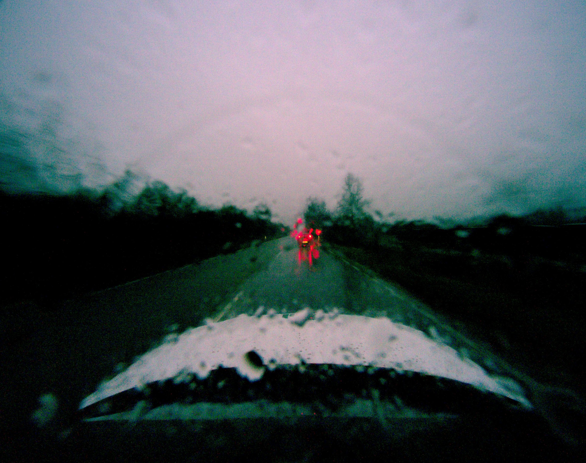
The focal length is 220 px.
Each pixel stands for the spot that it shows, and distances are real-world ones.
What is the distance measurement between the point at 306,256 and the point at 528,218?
17372 mm

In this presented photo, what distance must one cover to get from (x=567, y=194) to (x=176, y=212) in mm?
22461

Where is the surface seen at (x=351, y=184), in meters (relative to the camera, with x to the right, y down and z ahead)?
(7.87, -6.51, 31.47)

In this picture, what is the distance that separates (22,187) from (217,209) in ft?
64.6

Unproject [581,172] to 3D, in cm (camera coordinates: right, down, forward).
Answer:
(784, -157, 606)

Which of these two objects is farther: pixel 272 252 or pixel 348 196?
pixel 348 196

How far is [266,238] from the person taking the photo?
126 feet

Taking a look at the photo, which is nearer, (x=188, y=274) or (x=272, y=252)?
(x=188, y=274)

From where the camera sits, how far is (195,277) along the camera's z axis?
7.57m

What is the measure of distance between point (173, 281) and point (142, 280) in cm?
125

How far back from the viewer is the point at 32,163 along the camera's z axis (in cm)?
895

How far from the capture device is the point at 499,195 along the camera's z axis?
25.7 ft

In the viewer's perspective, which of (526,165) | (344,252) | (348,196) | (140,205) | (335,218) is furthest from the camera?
(335,218)

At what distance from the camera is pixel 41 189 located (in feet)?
30.3

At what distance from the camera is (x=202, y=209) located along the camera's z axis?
24545 mm

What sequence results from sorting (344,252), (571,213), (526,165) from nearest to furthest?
1. (571,213)
2. (526,165)
3. (344,252)

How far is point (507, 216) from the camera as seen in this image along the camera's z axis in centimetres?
703

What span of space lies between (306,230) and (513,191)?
55.8 ft

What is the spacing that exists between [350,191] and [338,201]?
102 inches

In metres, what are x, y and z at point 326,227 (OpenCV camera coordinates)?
(6.33, -0.51, 47.98)

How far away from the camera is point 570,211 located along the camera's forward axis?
5.95 metres

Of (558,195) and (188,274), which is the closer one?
(558,195)

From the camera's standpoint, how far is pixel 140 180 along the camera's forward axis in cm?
1789
